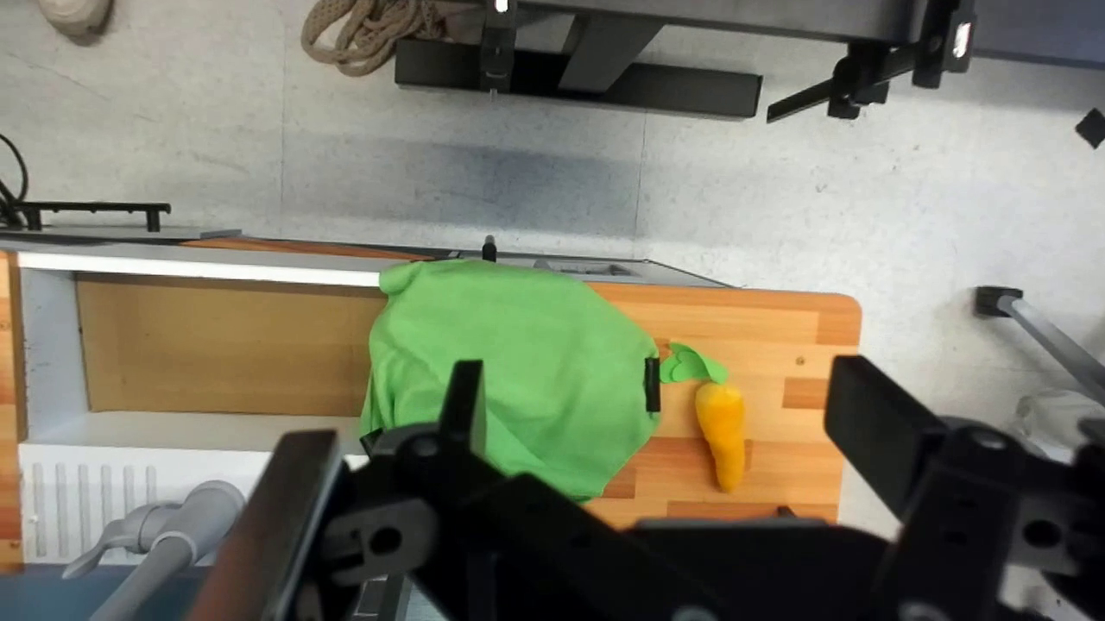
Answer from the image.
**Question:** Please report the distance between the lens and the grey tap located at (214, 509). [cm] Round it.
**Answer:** approximately 54 cm

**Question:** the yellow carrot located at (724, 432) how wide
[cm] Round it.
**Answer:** approximately 4 cm

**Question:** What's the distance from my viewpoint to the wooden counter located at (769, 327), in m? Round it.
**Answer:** approximately 0.57 m

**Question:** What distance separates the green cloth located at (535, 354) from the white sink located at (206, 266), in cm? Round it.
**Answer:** approximately 29 cm

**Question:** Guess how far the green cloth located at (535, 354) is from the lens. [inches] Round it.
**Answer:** approximately 22 in

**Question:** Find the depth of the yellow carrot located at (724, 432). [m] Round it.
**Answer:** approximately 0.54 m

